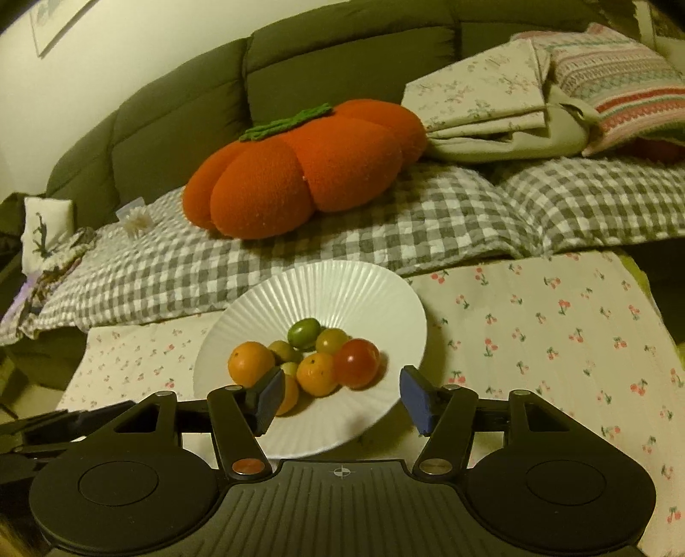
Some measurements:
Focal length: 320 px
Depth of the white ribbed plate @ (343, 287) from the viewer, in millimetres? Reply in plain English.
The white ribbed plate @ (343, 287) lies at roughly 315 mm from the camera.
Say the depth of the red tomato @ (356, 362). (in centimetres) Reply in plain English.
In this image, the depth of the red tomato @ (356, 362) is roughly 22.1 cm.
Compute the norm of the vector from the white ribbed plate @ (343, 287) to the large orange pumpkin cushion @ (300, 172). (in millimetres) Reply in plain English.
Measured point to point, the white ribbed plate @ (343, 287) and the large orange pumpkin cushion @ (300, 172) are 132 mm apart.
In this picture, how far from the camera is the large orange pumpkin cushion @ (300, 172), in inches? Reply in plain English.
From the viewpoint of this photo, the large orange pumpkin cushion @ (300, 172) is 12.6 in away.
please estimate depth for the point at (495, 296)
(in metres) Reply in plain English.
Seen from the camera, the point at (495, 296) lies at a depth of 0.278 m.
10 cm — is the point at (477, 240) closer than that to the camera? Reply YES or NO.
NO.
